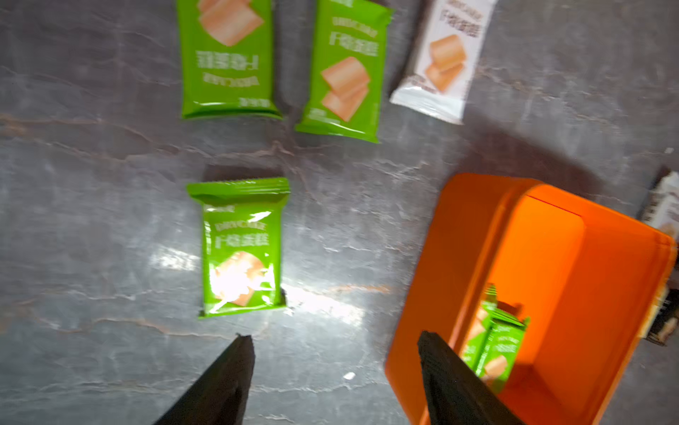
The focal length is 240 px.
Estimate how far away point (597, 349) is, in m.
0.219
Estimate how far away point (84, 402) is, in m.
0.150
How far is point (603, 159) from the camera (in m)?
0.233
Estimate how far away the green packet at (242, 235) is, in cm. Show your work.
Actual size ≈ 7.8 cm
Edges: (237, 180), (251, 310)
Size in the image = √((251 − 237)² + (310 − 180)²) = 131 px
Depth = focal length × actual size ÷ size in the image = 240 × 7.8 ÷ 131 = 14.3 cm
